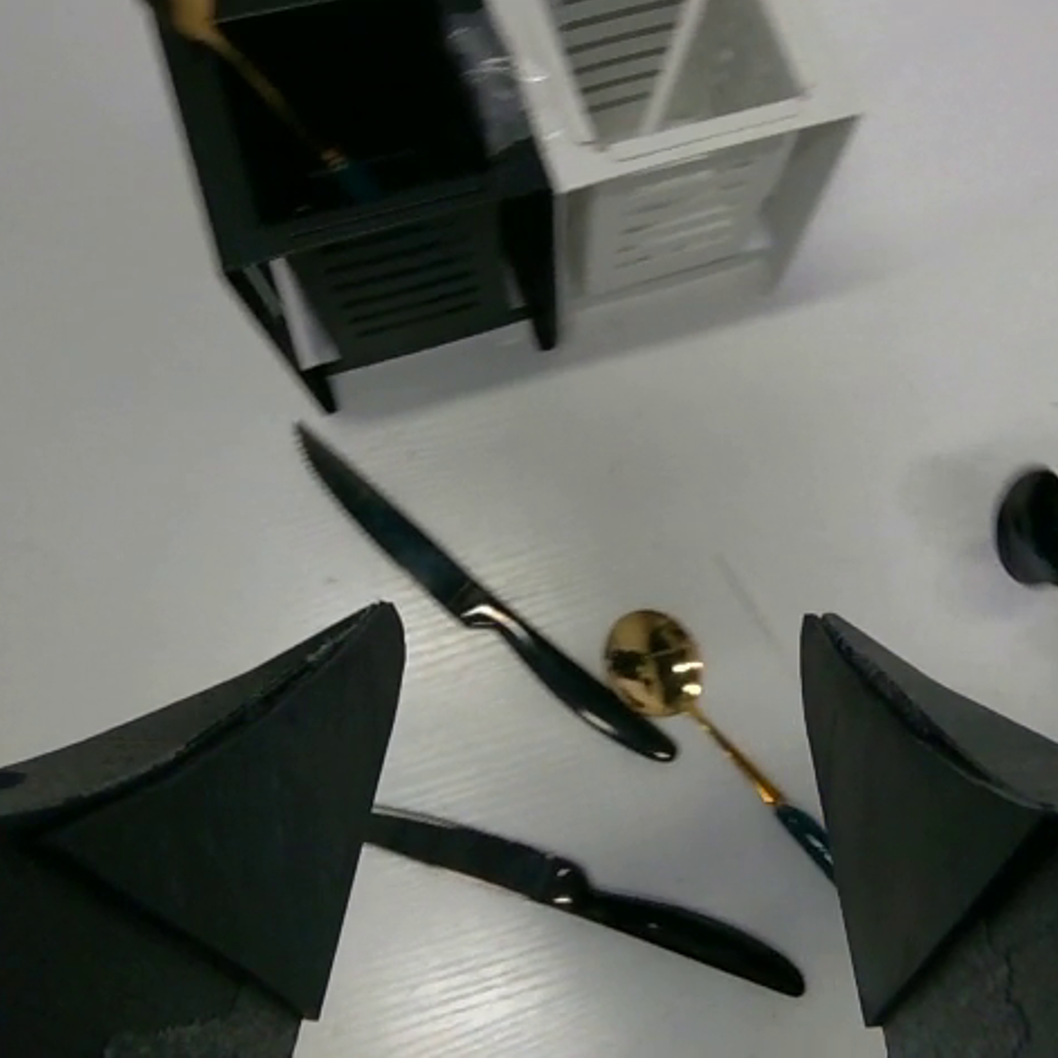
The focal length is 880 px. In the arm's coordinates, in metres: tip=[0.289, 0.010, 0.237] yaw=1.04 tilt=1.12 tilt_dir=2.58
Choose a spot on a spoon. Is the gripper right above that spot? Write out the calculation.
Spoon: pixel (652, 654)
Where the gripper would land: (587, 695)
Gap right in the image ≈ 0.026 m
Gap up in the image ≈ 0.017 m
Image right, in the arm's axes = (cos(yaw), sin(yaw)) = (cos(1.04), sin(1.04)) = (0.506, 0.862)
Image up, in the arm's axes = (-sin(yaw), cos(yaw)) = (-0.862, 0.506)
Move = gap right × image right + gap up × image up = 0.026 × (0.506, 0.862) + 0.017 × (-0.862, 0.506) = (-0.001, 0.031) m
New position = tip + move = (0.289, 0.010) + (-0.001, 0.031) = (0.288, 0.041) m
Length of the move = √((-0.001)² + 0.031²) = 0.031 m
Lined up (within 0.02 m)? 0.031 ≥ 0.02, so no
